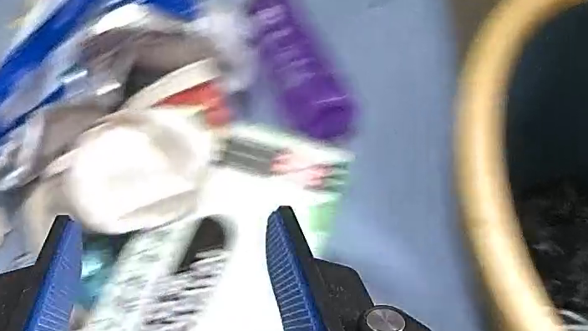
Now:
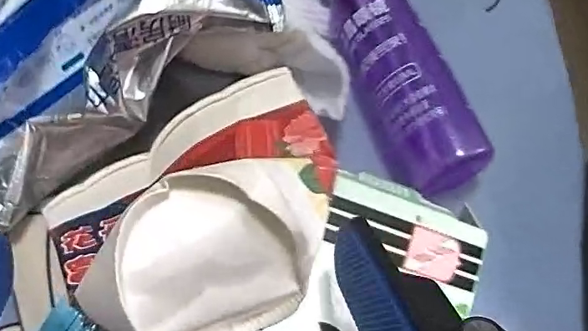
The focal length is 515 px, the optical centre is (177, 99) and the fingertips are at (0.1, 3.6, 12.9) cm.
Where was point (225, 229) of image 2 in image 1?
[139, 148]
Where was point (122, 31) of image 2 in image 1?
[92, 44]
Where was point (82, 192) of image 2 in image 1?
[70, 152]
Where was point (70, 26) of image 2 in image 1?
[63, 47]
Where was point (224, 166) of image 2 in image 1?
[142, 112]
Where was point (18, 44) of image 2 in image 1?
[28, 63]
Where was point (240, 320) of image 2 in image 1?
[154, 211]
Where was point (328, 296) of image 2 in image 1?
[221, 197]
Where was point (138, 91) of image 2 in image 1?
[108, 84]
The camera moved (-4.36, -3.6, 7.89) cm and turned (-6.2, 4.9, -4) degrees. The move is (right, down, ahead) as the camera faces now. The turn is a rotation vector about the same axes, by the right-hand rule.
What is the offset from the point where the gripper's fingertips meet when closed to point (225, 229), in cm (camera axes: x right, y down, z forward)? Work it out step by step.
In image 1: (139, 148)
Lens distortion: small
Without the rotation = (139, 148) rotated by (6.2, -4.9, 4) degrees = (93, 88)
Disparity in y = 88 - 229 = -141 px
Pixels from centre = 88 - 99 = -11 px
Depth = (focal length * move down - pixels from centre * move ahead) / disparity = (515 * (-3.6) - (-11) * 7.89) / (-141) = (-1854 - (-86.79)) / (-141) = -1767.21 / (-141) = 12.5 cm
Right of the camera = (x - centre x) * depth / focal length = (225 - 177) * 12.5 / 515 = 1.2 cm
Down from the camera = (y - centre y) * depth / focal length = (229 - 99) * 12.5 / 515 = 3.2 cm
Offset = (right, down, depth) - fingertips = (1.2, 3.2, 12.5) - (0.1, 3.6, 12.9) = (1.1, -0.4, -0.4) cm
Between the fingers? yes
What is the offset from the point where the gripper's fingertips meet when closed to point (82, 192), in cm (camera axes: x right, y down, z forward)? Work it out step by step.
In image 1: (70, 152)
Lens distortion: small
Without the rotation = (70, 152) rotated by (6.2, -4.9, 4) degrees = (22, 87)
Disparity in y = 87 - 192 = -105 px
Pixels from centre = 87 - 99 = -12 px
Depth = (focal length * move down - pixels from centre * move ahead) / disparity = (515 * (-3.6) - (-12) * 7.89) / (-105) = (-1854 - (-94.68)) / (-105) = -1759.32 / (-105) = 16.8 cm
Right of the camera = (x - centre x) * depth / focal length = (82 - 177) * 16.8 / 515 = -3.1 cm
Down from the camera = (y - centre y) * depth / focal length = (192 - 99) * 16.8 / 515 = 3.0 cm
Offset = (right, down, depth) - fingertips = (-3.1, 3.0, 16.8) - (0.1, 3.6, 12.9) = (-3.2, -0.6, 3.9) cm
Between the fingers? no
